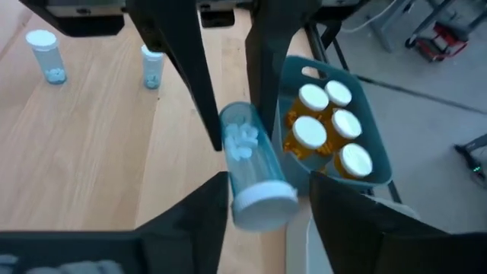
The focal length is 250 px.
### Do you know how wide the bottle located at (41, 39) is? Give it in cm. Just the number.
2.7

